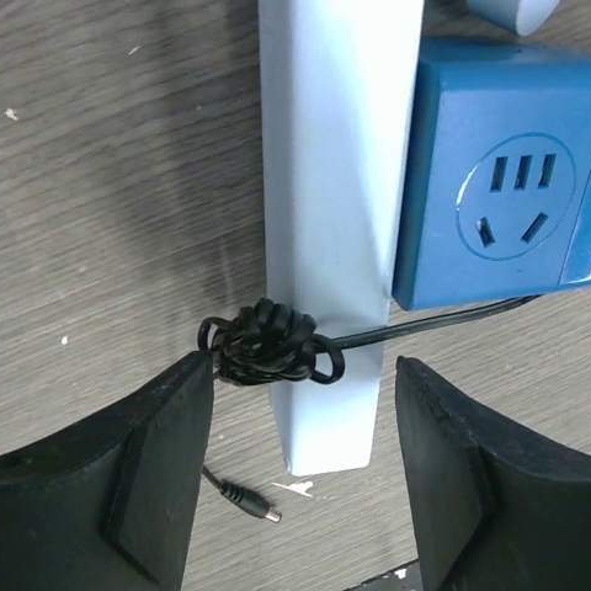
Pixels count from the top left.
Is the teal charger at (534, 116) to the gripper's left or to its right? right
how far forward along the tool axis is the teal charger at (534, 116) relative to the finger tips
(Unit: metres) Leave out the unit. 0.022
